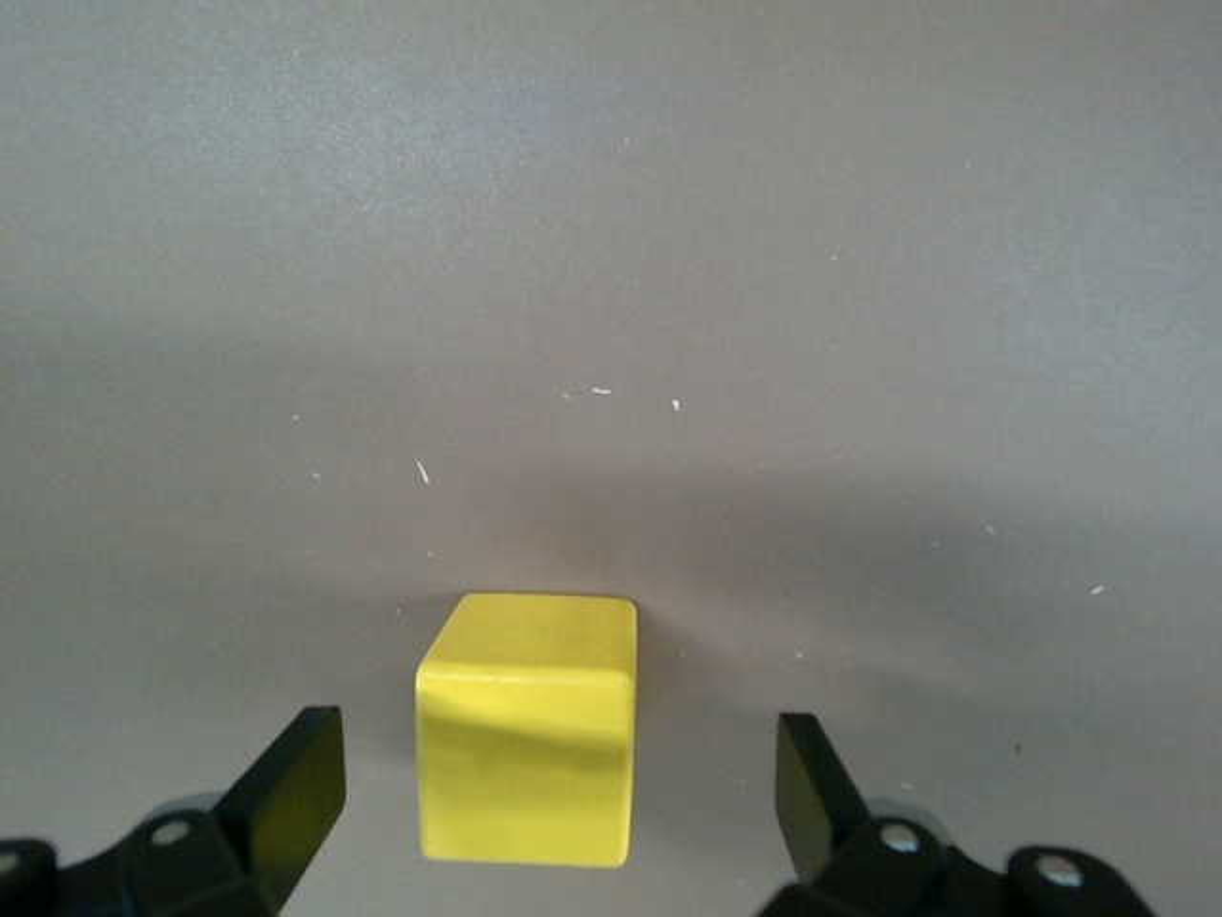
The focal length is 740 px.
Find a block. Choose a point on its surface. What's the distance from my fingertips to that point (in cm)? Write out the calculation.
Where the fingertips would meet: at (567, 730), depth: about 16.4 cm
Block: at (527, 677), depth: about 16.8 cm
Forward = object depth - fingertip depth = 16.8 - 16.4 = 0.4 cm
Right of the fingertips: about -0.9 cm
Down from the fingertips: about -1.1 cm
Distance = sqrt(forward^2 + right^2 + down^2) = sqrt(0.4^2 + (-0.9)^2 + (-1.1)^2) = 1.5 cm
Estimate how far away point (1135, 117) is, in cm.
18.6
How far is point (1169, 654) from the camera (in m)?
0.212
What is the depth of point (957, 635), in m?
0.213
